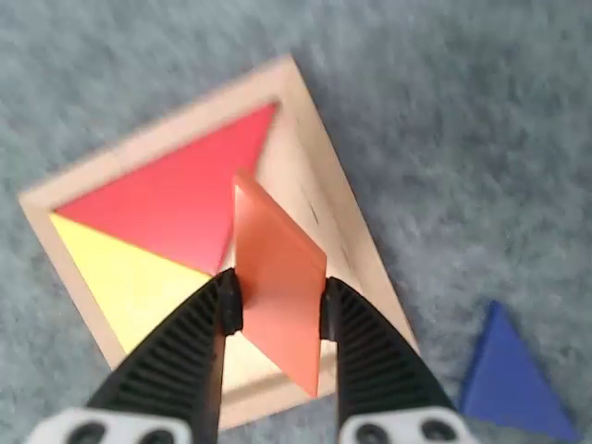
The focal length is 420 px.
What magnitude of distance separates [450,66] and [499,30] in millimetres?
19

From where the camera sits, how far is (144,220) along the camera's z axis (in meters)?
0.173

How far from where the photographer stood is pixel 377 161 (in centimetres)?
15.7

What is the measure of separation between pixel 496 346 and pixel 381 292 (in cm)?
4.7

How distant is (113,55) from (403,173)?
0.390 feet

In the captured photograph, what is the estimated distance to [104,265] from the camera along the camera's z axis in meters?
0.180

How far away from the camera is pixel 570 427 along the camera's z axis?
6.61 inches

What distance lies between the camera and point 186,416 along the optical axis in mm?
78

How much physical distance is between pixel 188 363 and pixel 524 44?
14.3 centimetres

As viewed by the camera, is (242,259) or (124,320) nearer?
(242,259)

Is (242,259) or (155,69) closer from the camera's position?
(242,259)

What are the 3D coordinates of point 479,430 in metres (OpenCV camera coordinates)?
(0.079, 0.090, 0.178)

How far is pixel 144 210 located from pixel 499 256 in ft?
0.460

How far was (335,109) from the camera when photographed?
0.508ft

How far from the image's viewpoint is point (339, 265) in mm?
167

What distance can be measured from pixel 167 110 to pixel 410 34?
9.3 centimetres

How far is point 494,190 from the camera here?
0.153 m

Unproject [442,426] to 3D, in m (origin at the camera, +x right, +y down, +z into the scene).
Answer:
(0.027, 0.038, 0.076)

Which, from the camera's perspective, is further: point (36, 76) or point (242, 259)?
point (36, 76)

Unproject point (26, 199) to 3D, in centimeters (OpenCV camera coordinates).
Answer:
(-11.3, -0.8, 18.1)

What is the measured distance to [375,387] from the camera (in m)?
0.085
